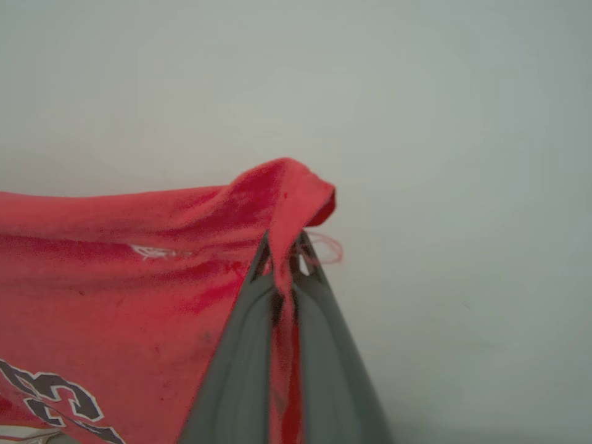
Less than 20 inches from the camera: is that where point x=399, y=295 is? Answer: yes
distance camera point x=453, y=357 Answer: 13.4 inches
What depth does the camera see point x=444, y=348 at? Answer: 13.2 inches
Identify whichever of point x=330, y=248 and point x=225, y=30 lies farther from the camera. Answer: point x=330, y=248
Point x=501, y=264 vs point x=383, y=32: is the first one farther from the camera? Answer: yes
Any idea how far point x=330, y=248 is from point x=399, y=295? Answer: 3.5 inches
How far is point x=453, y=357 to point x=501, y=264? Answer: 5.0 inches
